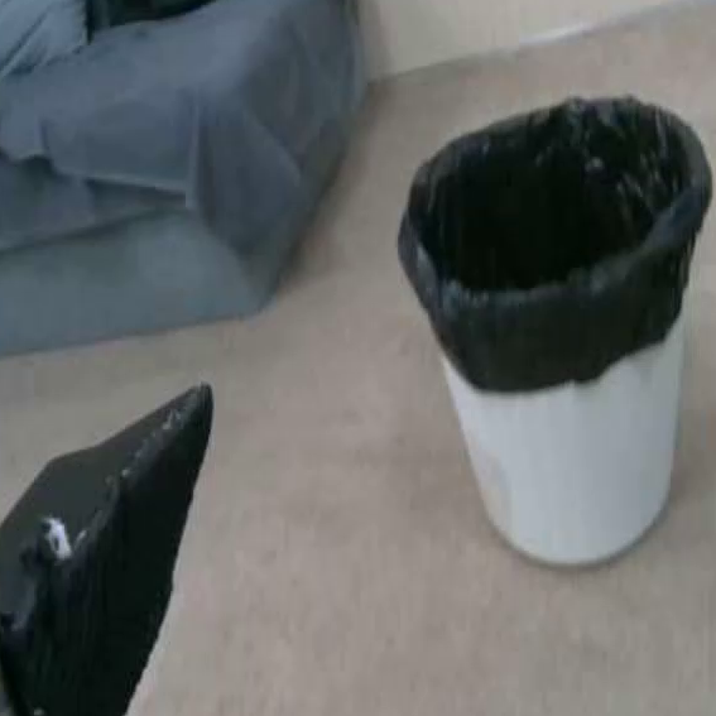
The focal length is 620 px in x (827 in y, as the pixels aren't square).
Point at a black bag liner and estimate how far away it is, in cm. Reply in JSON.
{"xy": [551, 227], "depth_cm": 60.6}
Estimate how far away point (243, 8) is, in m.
1.076
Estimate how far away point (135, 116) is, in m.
0.882
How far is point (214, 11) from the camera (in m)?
1.123
